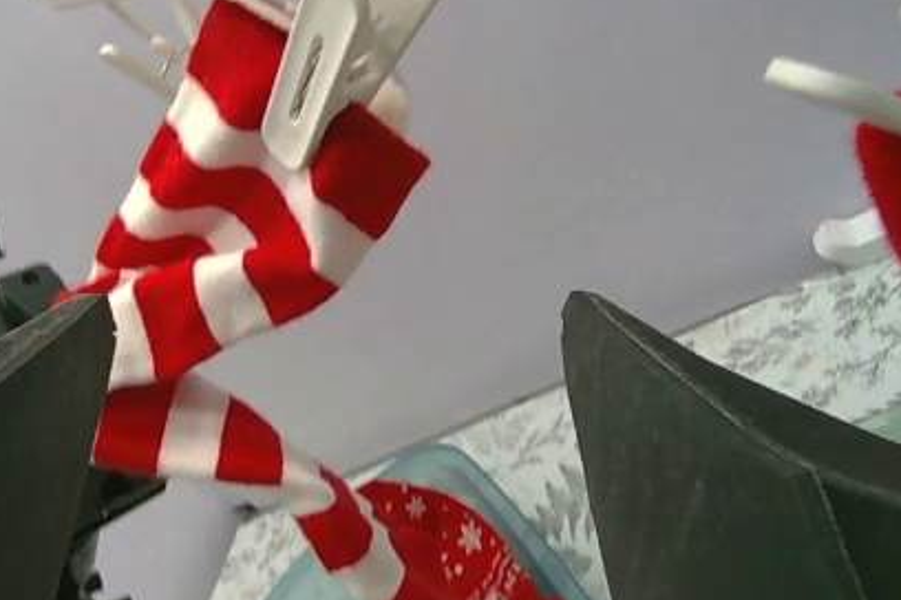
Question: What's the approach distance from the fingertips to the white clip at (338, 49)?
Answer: about 55 millimeters

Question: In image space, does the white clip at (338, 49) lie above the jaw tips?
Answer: yes

